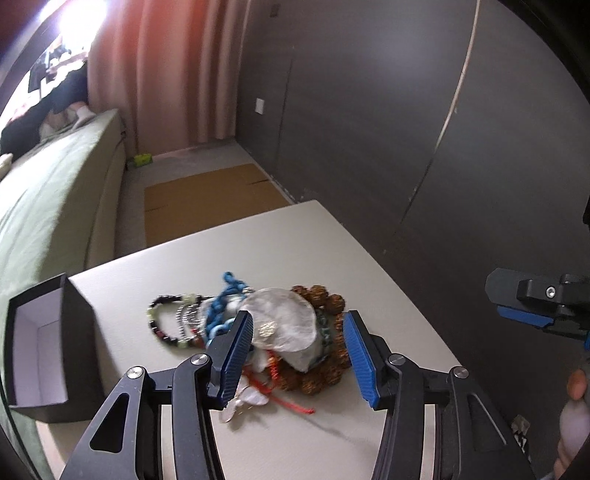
Give me the range from the camera to pixel (163, 166). Tell me briefly.
Answer:
Depth: 1192 mm.
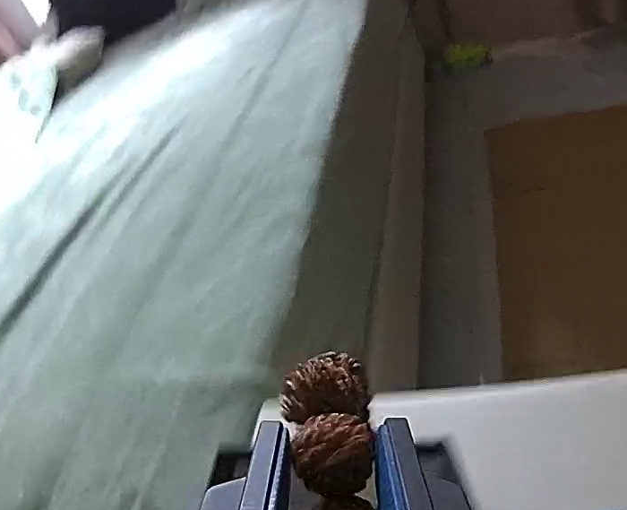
Give me the range from the camera to pixel (539, 171). Tell me briefly.
Answer:
Depth: 1062 mm.
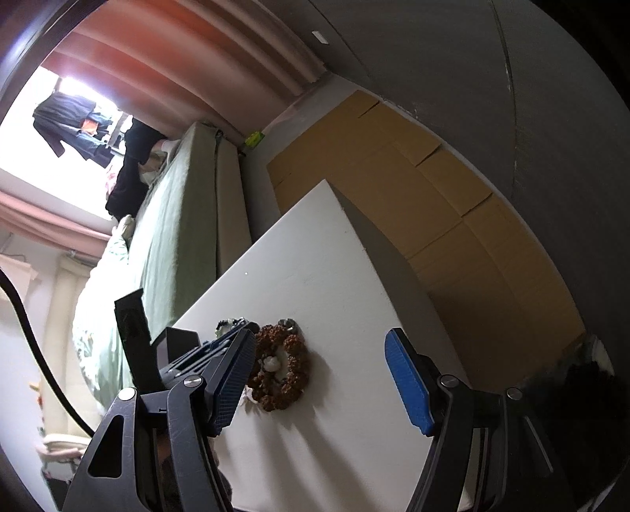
Give me the range from the camera to pixel (136, 169). Tell me briefly.
Answer:
Depth: 1321 mm.
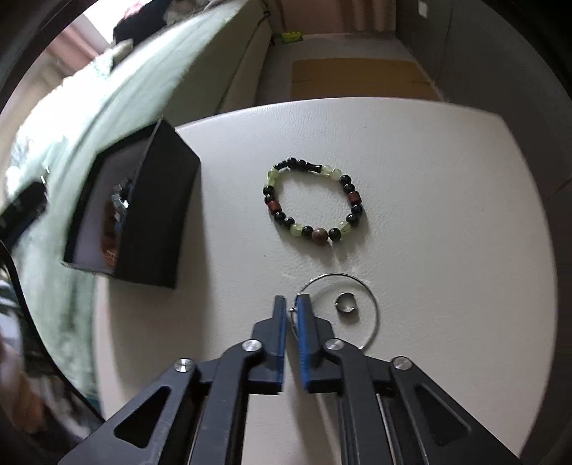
Give me the range from the camera to pixel (103, 220). Tell me briefly.
Answer:
Depth: 162 mm.
